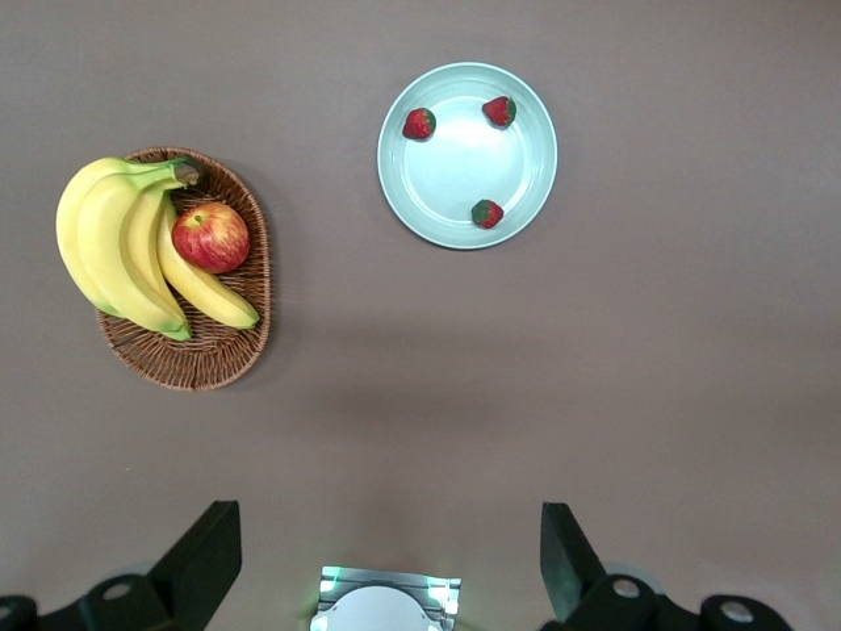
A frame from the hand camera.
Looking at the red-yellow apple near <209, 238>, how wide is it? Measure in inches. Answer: Around 3.1 in
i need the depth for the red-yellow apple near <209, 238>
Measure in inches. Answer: Around 20.9 in
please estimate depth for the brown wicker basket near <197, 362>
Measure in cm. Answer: Around 62.1 cm
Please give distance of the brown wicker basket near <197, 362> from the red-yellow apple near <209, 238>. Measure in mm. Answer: Around 172 mm
